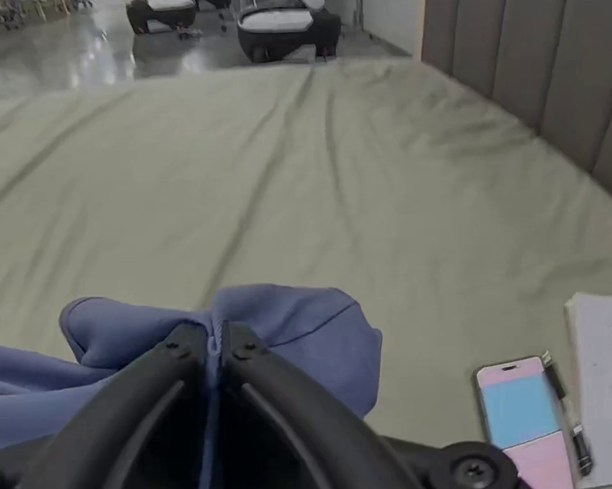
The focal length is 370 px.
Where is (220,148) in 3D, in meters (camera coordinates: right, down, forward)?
(-0.136, -0.153, 0.565)

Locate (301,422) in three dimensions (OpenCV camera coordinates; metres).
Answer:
(0.001, 0.042, 0.081)

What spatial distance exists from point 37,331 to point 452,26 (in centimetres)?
107.8

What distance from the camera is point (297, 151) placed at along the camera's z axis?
571 mm

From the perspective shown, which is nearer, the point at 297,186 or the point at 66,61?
the point at 297,186

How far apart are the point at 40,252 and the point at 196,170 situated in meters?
0.251

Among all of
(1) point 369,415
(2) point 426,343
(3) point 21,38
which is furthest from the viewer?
(3) point 21,38

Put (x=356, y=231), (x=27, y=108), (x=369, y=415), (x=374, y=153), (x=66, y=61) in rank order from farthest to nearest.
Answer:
(x=66, y=61) → (x=27, y=108) → (x=374, y=153) → (x=356, y=231) → (x=369, y=415)

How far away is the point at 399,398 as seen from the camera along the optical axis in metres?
0.303

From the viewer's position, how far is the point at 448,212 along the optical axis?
0.486 metres

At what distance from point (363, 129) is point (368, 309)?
0.387 m

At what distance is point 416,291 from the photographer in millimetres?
388

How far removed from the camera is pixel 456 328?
0.357 meters

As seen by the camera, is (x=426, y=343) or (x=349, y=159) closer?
(x=426, y=343)

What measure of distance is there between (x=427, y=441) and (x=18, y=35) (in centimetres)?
631.3

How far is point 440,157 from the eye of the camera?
586mm

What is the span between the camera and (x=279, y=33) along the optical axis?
6.960 ft

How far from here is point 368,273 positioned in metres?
0.401

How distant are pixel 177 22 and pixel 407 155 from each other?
137.77 inches

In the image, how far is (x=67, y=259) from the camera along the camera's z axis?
362 mm

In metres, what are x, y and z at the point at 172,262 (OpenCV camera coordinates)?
(-0.143, 0.022, 0.384)

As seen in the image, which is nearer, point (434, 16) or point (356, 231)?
point (356, 231)

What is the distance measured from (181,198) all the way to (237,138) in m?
0.184
